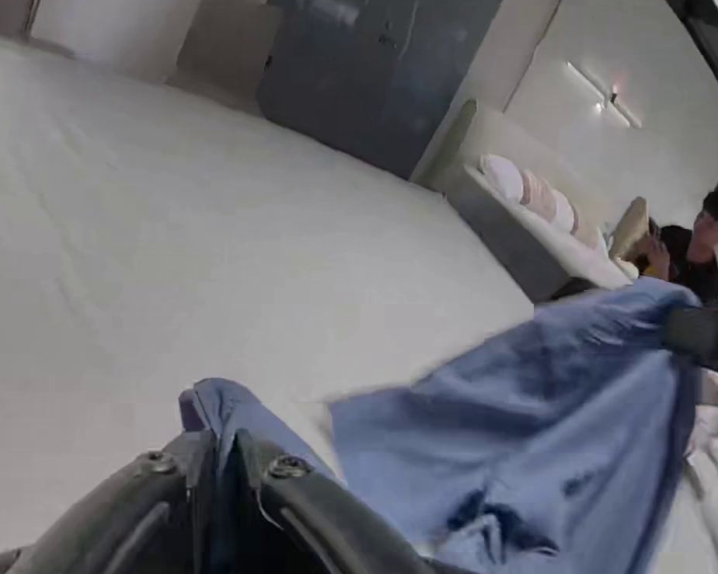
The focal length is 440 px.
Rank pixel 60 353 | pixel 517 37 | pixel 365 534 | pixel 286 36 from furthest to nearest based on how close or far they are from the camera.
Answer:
1. pixel 517 37
2. pixel 286 36
3. pixel 60 353
4. pixel 365 534

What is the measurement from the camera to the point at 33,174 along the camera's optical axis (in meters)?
0.44

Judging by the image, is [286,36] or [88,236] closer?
[88,236]

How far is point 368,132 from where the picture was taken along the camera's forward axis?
2983 mm

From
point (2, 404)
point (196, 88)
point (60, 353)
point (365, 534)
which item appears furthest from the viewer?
point (196, 88)

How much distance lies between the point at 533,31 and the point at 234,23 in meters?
2.34

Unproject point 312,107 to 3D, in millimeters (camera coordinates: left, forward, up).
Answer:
(266, 2746, 1179)

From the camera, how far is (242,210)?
66.8cm

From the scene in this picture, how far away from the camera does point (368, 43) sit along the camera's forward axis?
8.500 feet

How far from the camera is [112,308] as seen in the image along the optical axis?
0.37m

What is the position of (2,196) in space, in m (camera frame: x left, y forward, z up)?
(0.402, 0.381, 0.102)

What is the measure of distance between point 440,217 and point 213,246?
2.902ft

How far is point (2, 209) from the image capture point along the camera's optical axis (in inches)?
14.40

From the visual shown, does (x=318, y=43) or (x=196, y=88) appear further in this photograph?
(x=318, y=43)

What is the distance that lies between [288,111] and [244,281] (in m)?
2.49

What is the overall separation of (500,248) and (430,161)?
42.79 inches

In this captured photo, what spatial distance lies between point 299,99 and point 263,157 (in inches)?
78.51

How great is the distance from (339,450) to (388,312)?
0.979 feet

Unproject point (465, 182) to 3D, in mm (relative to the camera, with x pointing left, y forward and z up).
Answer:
(-737, 2901, 676)

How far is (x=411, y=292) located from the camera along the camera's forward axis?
2.462 ft

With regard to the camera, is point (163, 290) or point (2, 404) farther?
point (163, 290)

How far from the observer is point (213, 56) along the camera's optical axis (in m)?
1.66

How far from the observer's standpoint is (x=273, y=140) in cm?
107.9
